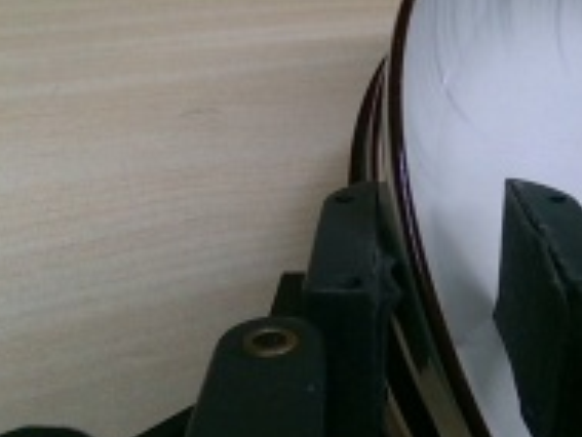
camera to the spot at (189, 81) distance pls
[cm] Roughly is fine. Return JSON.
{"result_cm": 17}
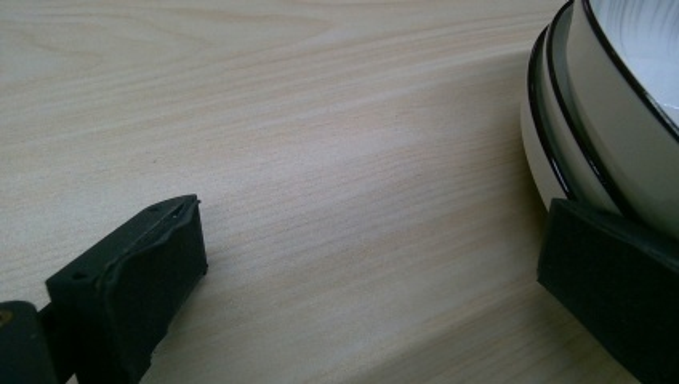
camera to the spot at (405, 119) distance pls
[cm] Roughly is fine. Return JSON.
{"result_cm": 14}
